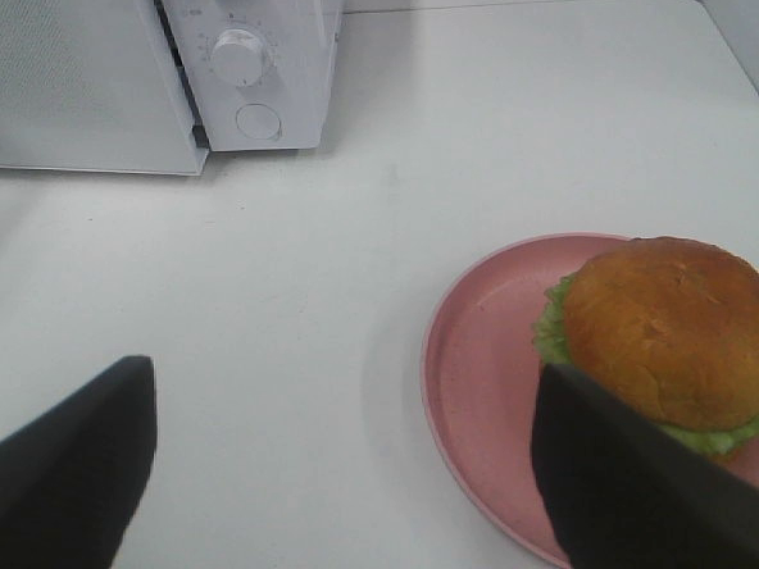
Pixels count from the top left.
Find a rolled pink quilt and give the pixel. I can't answer that: there isn't a rolled pink quilt in the photo.
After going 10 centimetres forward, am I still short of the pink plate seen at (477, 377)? Yes.
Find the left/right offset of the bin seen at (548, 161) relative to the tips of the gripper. I don't see the bin anywhere in the frame.
